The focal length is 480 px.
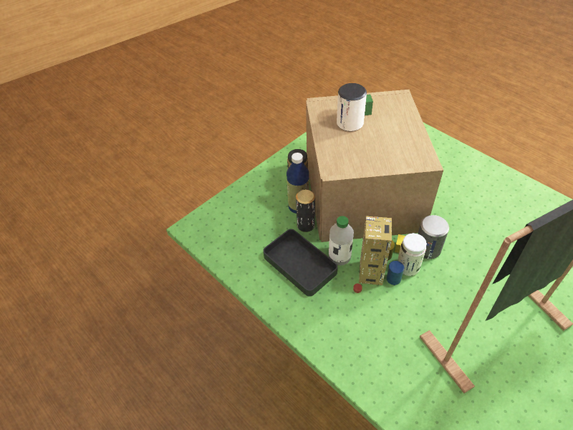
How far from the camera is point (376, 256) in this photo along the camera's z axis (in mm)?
1196

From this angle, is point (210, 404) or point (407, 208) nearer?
point (407, 208)

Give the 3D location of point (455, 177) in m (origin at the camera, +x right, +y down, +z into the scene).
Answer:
(0.541, -0.120, 1.538)

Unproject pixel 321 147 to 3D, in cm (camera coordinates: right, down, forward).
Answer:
(9.2, -18.0, 128.2)

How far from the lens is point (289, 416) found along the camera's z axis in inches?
69.37

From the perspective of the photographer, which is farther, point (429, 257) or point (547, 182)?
point (547, 182)

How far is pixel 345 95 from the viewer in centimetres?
124.2

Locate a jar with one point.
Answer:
[412, 253]

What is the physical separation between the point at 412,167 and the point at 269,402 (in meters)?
1.073

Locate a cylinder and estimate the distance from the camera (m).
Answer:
(395, 272), 1.247 m

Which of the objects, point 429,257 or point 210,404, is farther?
point 210,404

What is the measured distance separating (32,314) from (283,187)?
1.319 metres

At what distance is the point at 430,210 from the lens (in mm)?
1326

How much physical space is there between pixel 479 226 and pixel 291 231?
1.802 feet

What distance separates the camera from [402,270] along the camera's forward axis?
1250mm

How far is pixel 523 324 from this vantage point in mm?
1204

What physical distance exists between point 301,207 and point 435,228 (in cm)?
36.3

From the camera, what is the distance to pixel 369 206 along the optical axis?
129.1 centimetres

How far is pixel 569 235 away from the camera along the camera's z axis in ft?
2.959

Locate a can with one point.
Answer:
[305,210]
